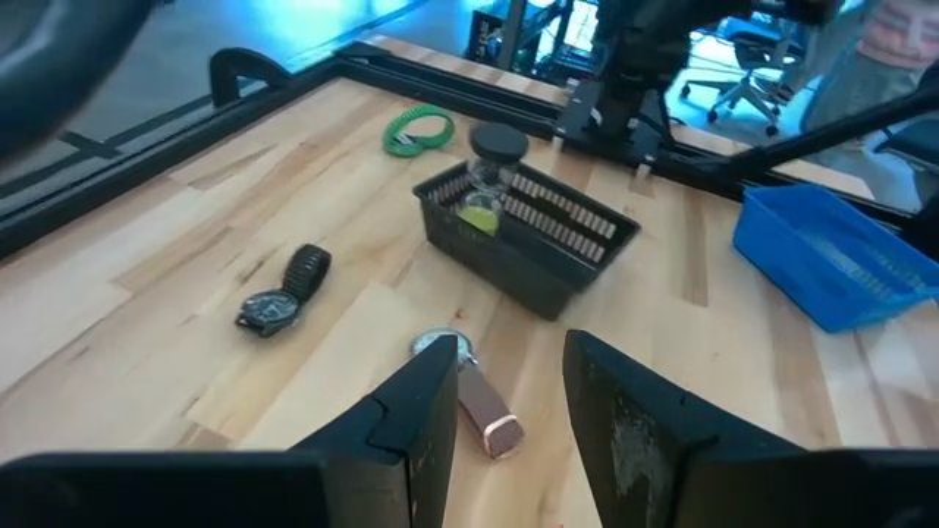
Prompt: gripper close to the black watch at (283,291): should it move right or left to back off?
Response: right

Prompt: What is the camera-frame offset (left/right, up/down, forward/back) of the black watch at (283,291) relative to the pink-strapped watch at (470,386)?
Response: left 12.8 cm, up 5.6 cm and forward 3.6 cm

